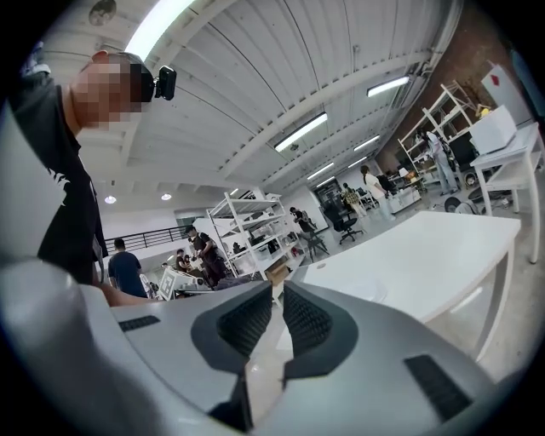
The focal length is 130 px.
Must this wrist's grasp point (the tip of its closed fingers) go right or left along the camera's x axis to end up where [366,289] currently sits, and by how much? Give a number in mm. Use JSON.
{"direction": "right", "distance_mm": 324}

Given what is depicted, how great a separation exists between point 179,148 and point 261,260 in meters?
2.42

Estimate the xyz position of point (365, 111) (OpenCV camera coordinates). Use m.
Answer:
(2.789, -3.240, 2.743)

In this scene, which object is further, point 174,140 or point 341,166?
point 341,166

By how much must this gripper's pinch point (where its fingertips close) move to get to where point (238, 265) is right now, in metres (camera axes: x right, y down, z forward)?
(-0.633, 0.801, 2.078)

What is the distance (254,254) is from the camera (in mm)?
1946

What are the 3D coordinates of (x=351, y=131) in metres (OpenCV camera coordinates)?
(2.550, -2.869, 3.410)

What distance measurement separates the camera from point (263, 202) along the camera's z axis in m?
3.12

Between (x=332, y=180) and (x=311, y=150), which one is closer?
(x=311, y=150)

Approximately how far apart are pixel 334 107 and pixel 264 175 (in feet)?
9.53

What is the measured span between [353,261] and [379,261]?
0.459 feet

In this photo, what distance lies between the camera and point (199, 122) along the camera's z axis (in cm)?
150.5

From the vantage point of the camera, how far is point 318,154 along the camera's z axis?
4500mm

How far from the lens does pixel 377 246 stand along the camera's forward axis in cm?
55.5

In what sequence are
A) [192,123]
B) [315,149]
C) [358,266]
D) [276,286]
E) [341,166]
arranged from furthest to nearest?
[341,166]
[315,149]
[276,286]
[192,123]
[358,266]

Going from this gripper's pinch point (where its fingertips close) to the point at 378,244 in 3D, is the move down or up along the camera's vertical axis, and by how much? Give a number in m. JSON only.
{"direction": "down", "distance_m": 0.091}

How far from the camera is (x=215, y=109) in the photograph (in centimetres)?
144.4

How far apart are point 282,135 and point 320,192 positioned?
347.2 centimetres

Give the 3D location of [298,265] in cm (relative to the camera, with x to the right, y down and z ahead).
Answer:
(57.8, 114.3, 295.3)

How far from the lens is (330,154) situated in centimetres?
495.2

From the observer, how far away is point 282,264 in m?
2.46

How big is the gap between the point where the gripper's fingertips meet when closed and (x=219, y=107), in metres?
2.28

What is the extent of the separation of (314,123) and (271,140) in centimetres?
106.2

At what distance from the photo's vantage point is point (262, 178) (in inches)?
174.09

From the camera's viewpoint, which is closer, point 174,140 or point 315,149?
point 174,140

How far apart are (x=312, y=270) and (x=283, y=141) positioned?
248.1 cm

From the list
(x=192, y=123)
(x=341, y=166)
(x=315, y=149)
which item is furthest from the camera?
(x=341, y=166)
